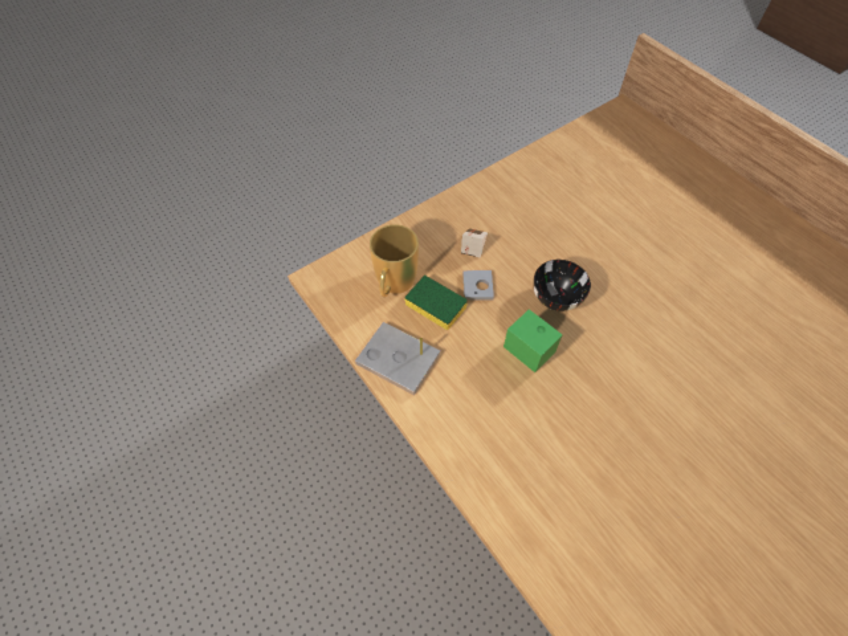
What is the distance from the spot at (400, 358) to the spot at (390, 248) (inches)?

9.8

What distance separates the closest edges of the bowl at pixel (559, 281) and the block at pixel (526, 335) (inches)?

1.9

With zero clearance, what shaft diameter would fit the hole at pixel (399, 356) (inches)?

1.1

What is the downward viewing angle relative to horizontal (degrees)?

58

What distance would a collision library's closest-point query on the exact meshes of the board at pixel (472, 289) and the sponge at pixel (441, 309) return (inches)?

0.5

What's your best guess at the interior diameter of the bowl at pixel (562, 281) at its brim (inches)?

4.4

